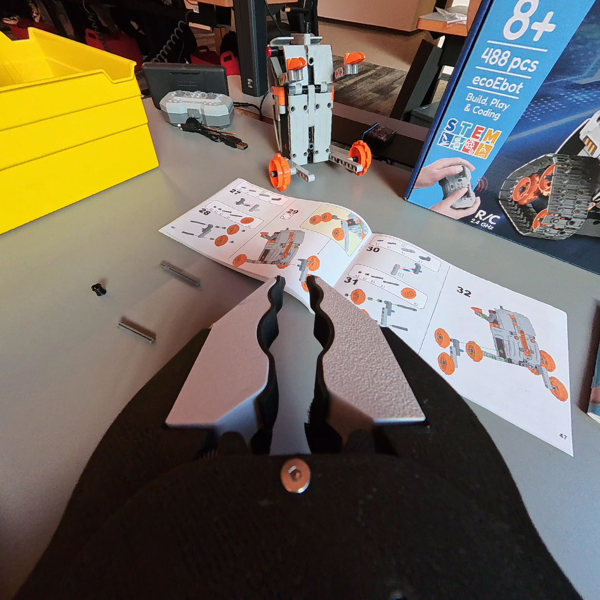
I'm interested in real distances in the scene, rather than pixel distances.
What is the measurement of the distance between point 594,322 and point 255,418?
302 mm

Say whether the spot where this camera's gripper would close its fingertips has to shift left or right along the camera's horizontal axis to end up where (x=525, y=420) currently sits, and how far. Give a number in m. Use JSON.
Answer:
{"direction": "right", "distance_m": 0.150}

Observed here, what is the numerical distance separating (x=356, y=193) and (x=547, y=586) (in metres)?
0.33

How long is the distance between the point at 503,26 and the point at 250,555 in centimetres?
32.5

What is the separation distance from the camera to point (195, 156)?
0.35 m

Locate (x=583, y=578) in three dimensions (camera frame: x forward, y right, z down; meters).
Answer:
(0.123, 0.139, 0.136)

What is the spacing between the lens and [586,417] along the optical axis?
16.9 cm

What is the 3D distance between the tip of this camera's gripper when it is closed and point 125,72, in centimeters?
30.5

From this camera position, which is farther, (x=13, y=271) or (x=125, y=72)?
(x=125, y=72)

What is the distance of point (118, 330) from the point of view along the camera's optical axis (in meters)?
0.19

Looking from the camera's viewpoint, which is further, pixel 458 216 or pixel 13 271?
pixel 458 216

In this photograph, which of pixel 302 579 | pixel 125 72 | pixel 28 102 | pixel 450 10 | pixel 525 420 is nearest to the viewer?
pixel 302 579

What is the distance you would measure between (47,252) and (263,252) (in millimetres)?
198

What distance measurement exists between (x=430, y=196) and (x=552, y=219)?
0.11 meters

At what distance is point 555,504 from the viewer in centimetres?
14.0

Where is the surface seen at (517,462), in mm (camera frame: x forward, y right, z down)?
(152, 131, 98)

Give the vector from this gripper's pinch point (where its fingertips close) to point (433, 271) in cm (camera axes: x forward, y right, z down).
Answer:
(8.5, 12.8, -1.4)

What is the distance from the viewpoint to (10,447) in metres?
0.14

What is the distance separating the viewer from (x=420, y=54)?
48.54 inches

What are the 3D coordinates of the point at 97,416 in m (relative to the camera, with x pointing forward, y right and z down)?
(0.155, -0.125, 0.071)

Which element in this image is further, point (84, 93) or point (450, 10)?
point (450, 10)

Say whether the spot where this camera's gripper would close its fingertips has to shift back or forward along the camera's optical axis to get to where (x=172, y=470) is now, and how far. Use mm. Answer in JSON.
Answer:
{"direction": "back", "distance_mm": 98}

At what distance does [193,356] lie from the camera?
83 millimetres

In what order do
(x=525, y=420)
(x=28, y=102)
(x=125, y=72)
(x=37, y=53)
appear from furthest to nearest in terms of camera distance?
(x=37, y=53) > (x=125, y=72) > (x=28, y=102) > (x=525, y=420)

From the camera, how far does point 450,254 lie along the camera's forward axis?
0.850ft

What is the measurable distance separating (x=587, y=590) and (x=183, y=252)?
334mm

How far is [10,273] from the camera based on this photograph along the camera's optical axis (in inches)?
8.46
